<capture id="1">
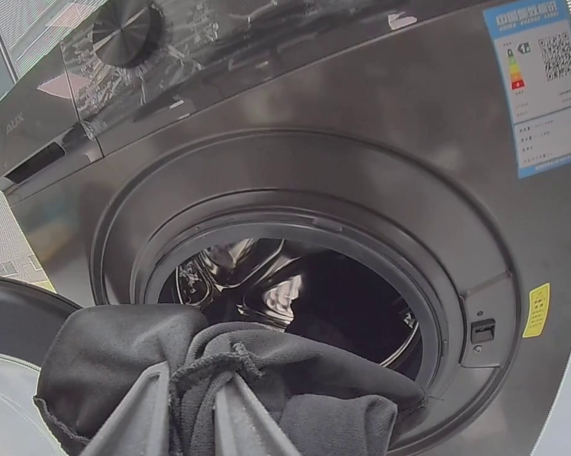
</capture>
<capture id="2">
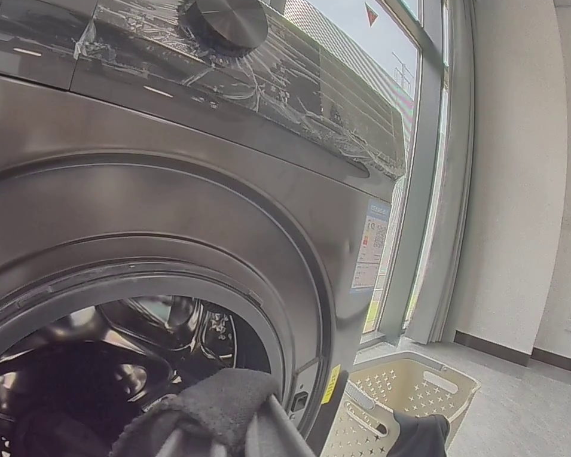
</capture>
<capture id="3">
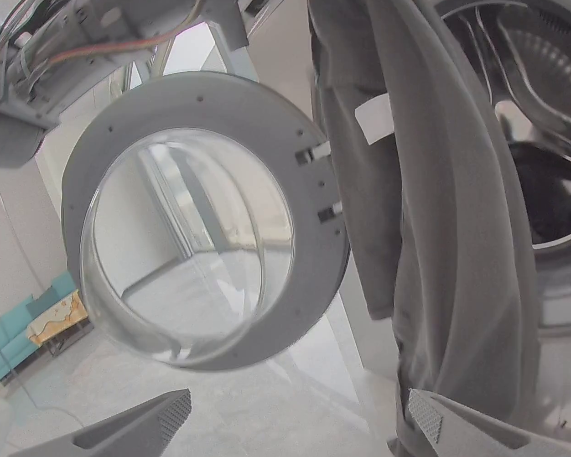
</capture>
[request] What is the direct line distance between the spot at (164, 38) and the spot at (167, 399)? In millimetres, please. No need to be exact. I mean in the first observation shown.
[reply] 219 mm or so.
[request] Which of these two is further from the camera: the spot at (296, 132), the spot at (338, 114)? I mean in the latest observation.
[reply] The spot at (296, 132), by depth.
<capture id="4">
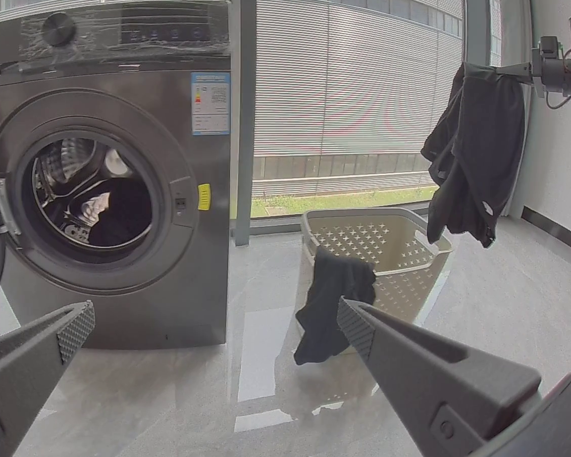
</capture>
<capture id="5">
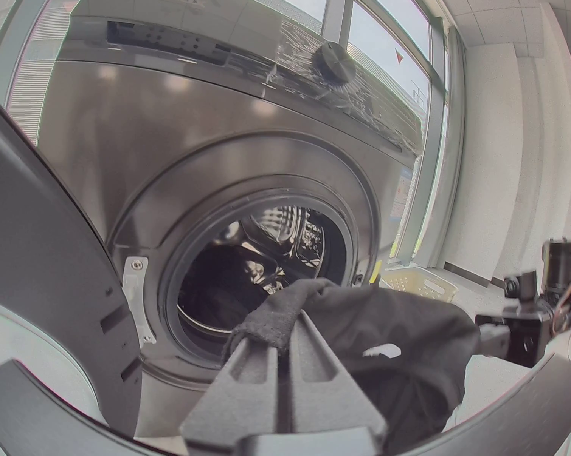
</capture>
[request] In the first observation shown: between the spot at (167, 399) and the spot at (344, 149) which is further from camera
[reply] The spot at (344, 149), by depth.
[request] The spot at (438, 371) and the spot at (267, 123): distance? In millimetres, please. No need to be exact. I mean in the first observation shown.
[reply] approx 275 mm
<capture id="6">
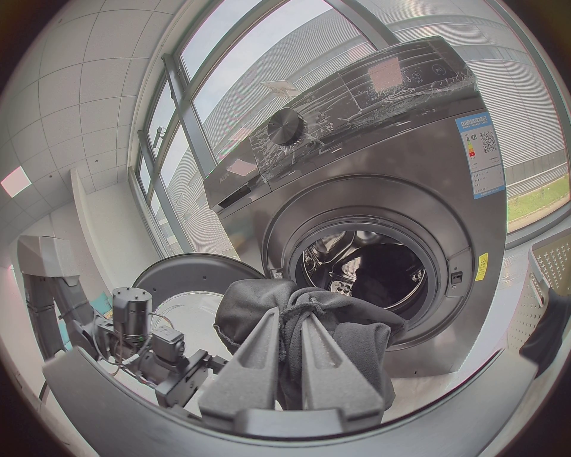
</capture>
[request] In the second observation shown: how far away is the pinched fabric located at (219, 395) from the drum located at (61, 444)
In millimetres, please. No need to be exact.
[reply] It comes to 446 mm.
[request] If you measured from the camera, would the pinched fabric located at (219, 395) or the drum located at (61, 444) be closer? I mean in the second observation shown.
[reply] The pinched fabric sits closer.
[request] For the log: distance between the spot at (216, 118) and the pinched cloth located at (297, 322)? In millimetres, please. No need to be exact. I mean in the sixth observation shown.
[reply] 1548 mm
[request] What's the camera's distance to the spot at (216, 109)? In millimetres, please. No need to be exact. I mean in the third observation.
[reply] Around 271 mm.
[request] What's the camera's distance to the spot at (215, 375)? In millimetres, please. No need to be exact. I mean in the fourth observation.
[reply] 651 mm, roughly.
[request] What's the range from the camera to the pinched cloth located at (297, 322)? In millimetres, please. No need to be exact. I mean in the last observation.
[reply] That's 73 mm.
